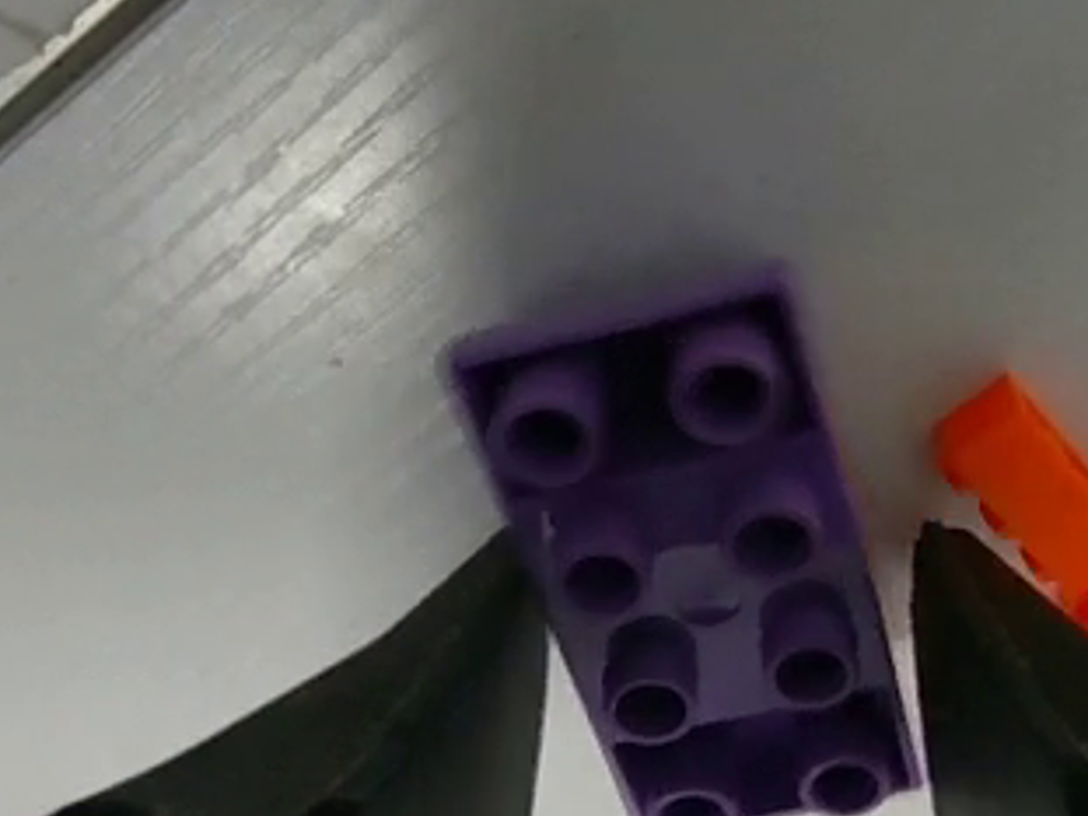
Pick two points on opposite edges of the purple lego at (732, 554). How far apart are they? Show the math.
Real size ≈ 2.9 cm
Edges: (551, 609), (856, 518)
Apparent size = √((856 - 551)² + (609 - 518)²) = 318 px
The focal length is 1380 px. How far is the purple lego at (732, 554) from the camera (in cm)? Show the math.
Distance = focal length × real size / apparent size = 1380 × 2.9 / 318 = 12.6 cm
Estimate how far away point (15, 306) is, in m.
0.133
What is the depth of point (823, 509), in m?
0.125
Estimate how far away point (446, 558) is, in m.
0.150
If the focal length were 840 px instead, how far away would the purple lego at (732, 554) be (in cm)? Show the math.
Distance = focal length × real size / apparent size = 840 × 2.9 / 318 = 7.7 cm
